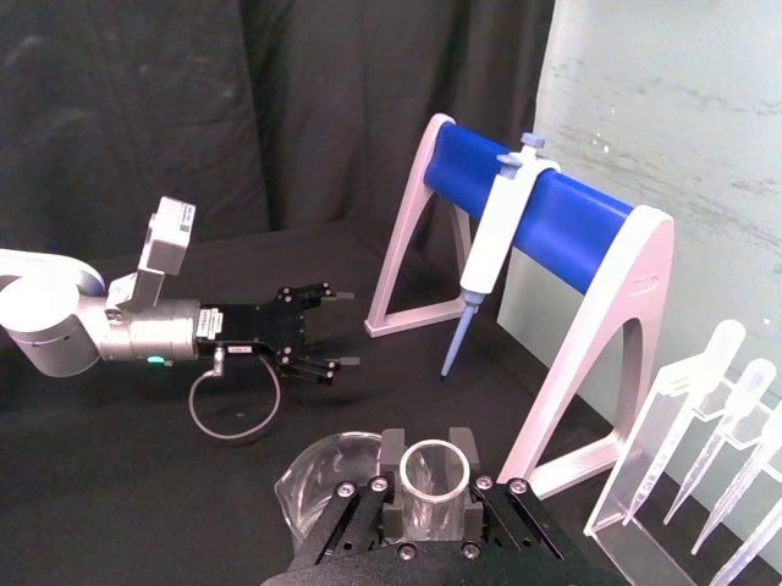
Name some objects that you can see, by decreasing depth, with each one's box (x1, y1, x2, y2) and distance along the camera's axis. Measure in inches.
1. white and blue pipette: [441, 133, 560, 380]; 15.3 in
2. clear acrylic rack: [584, 320, 782, 586]; 12.3 in
3. white and blue pipette: [663, 359, 776, 525]; 10.8 in

